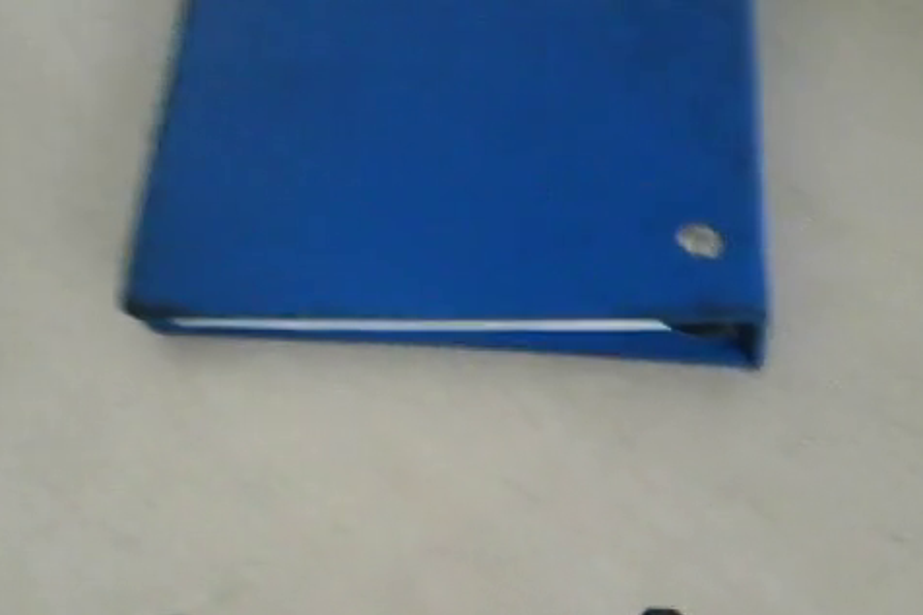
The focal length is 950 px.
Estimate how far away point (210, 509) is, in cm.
22.1
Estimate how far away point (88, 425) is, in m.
0.236
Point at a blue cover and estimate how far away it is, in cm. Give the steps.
Location: (476, 173)
Endpoints: (148, 182), (759, 182)
Span in the image = 759 - 148 = 611 px
Actual span ~ 14.7 cm
Distance = focal length * actual span / span in the image = 950 * 14.7 / 611 = 22.9 cm
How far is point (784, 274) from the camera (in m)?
0.224
